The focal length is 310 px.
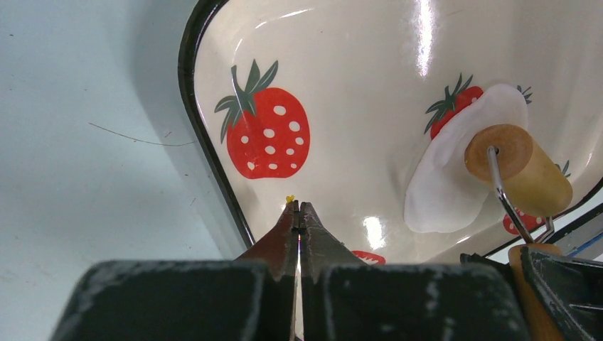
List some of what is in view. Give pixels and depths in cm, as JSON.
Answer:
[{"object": "dumpling wrapper", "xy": [455, 170], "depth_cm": 22.0}, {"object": "small wooden pastry roller", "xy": [515, 167], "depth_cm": 18.7}]

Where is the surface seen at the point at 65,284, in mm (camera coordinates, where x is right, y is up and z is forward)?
(-122, -58, 155)

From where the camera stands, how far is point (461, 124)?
20.1cm

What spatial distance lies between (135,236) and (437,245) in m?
0.240

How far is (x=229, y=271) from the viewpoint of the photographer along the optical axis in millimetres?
34

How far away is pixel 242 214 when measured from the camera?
0.505 feet

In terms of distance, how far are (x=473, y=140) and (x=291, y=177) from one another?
0.132 meters

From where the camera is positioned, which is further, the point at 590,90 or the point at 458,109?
the point at 590,90

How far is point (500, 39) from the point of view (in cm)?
18.3

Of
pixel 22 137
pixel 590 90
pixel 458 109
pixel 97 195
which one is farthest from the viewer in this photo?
pixel 590 90

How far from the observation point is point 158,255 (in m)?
0.168

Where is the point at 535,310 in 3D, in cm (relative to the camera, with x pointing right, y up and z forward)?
(11.8, -7.1, 15.4)

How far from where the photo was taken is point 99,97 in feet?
0.397

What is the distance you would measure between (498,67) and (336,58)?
0.117 metres

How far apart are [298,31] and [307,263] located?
0.340 feet

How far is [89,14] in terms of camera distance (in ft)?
0.353

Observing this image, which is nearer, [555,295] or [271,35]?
[271,35]

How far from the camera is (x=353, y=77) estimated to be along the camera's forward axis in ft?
0.516
